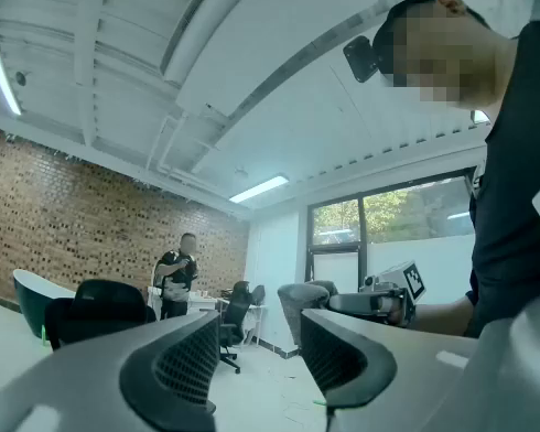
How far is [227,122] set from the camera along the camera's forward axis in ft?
6.078

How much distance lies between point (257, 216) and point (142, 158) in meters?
2.543

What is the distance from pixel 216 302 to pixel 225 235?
1.389 metres

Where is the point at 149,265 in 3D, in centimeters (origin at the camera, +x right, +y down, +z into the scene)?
(-189.3, 74.6, 217.8)

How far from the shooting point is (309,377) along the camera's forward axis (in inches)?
60.24

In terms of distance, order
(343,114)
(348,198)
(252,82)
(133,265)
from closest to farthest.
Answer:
(252,82) → (343,114) → (133,265) → (348,198)

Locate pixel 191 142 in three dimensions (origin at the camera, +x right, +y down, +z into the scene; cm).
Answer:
(-110.5, -106.5, 215.7)

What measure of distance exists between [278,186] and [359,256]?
74.54 inches

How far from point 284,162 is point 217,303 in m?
2.645

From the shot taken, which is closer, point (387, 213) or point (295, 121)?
point (295, 121)

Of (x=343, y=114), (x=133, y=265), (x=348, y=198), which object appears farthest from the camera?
(x=348, y=198)

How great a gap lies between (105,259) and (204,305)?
1648 mm

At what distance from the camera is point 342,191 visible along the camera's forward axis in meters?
2.693

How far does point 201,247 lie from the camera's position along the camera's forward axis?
114.46 inches

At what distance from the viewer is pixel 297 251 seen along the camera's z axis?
2727mm

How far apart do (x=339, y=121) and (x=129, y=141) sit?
2.978m

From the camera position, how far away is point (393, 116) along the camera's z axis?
1524 mm

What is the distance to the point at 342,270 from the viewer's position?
94.03 inches

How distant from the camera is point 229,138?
6.207 ft

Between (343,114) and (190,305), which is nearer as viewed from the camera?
(343,114)

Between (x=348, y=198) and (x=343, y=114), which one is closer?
(x=343, y=114)

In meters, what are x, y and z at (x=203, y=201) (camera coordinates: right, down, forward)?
(-1.276, -0.300, 3.065)

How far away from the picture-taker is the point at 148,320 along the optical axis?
602mm
